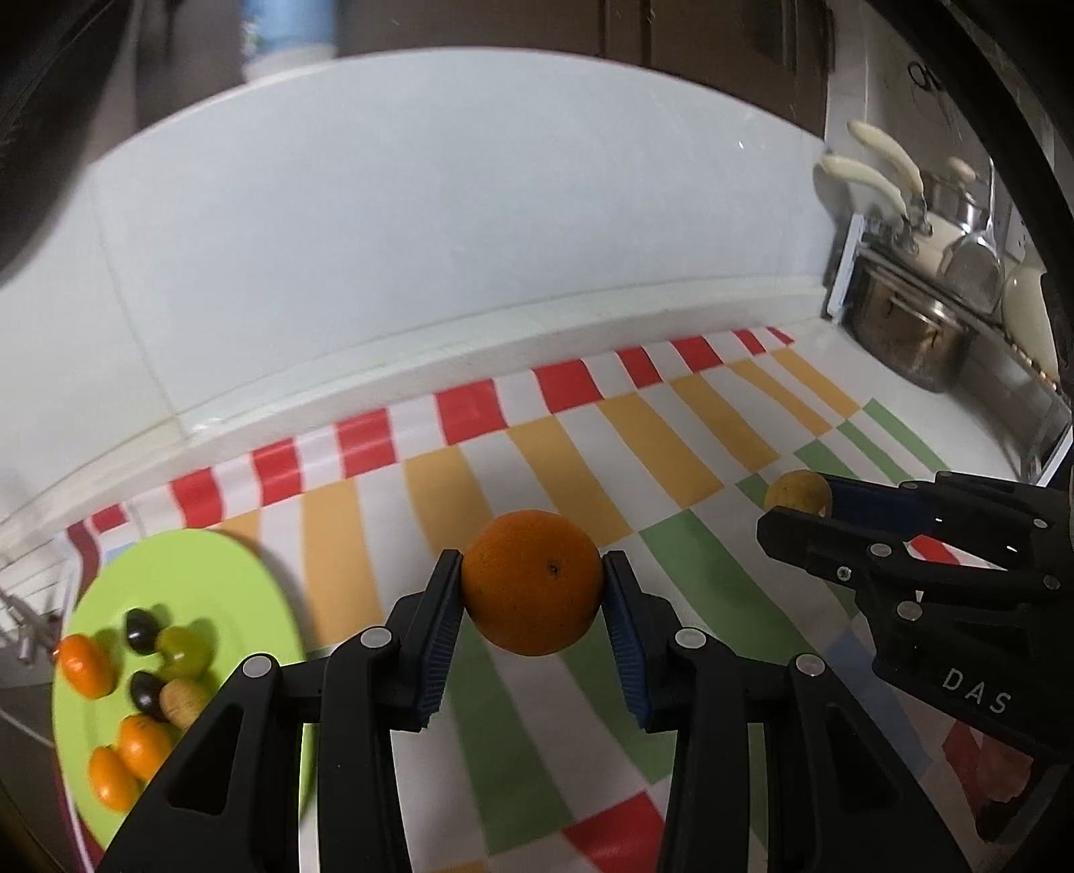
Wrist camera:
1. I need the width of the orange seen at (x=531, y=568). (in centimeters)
3.5
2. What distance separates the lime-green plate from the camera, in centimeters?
16.9
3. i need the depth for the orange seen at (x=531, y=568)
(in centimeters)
9.3
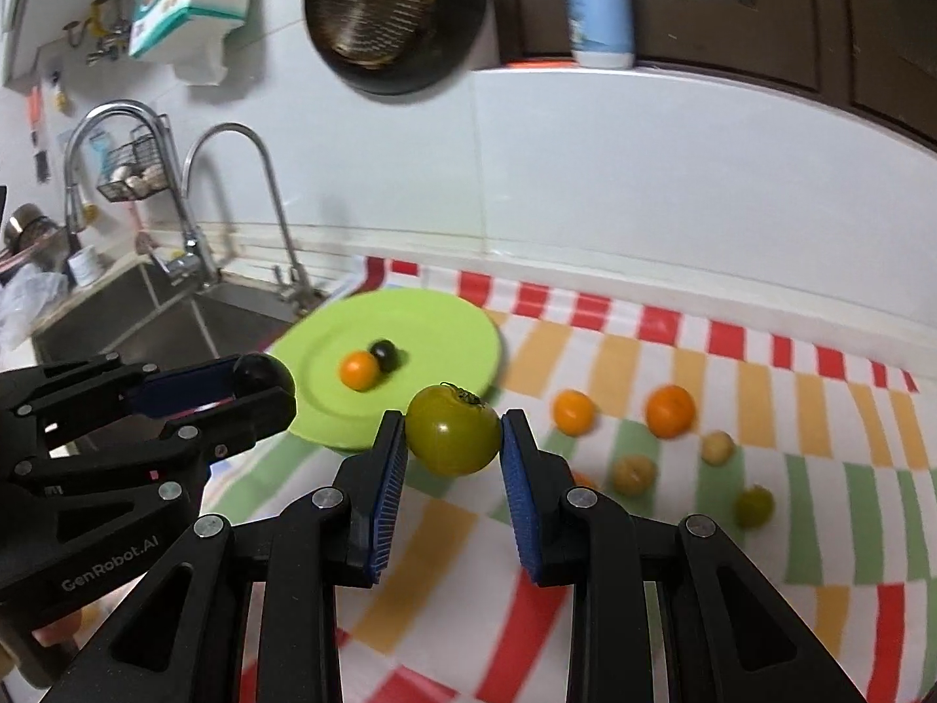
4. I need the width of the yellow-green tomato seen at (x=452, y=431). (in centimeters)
2.9
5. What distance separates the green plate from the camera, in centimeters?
38.8
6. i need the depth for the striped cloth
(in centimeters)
18.9
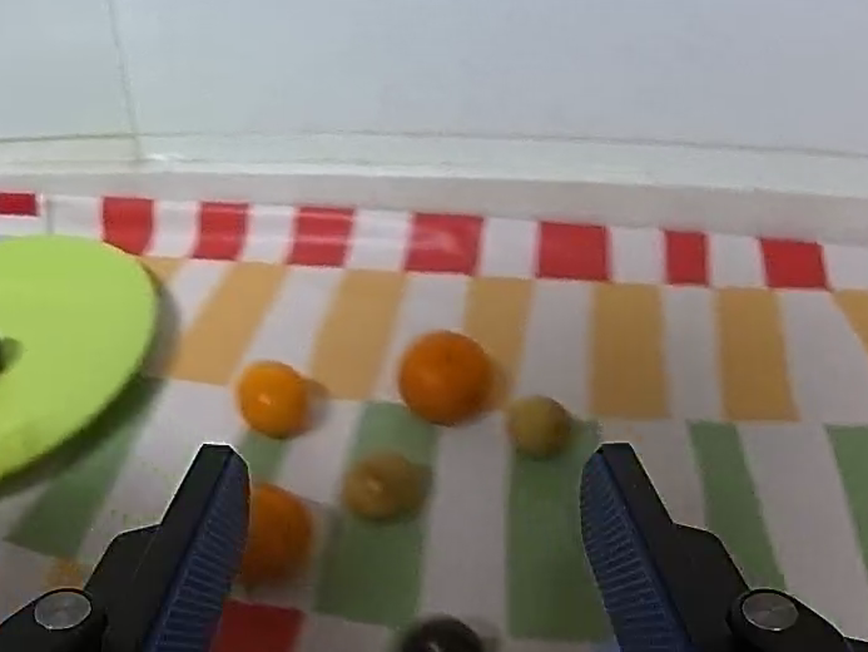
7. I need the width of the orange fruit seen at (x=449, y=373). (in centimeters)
4.0
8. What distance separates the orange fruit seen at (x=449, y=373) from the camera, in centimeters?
32.3
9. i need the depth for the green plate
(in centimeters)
40.8
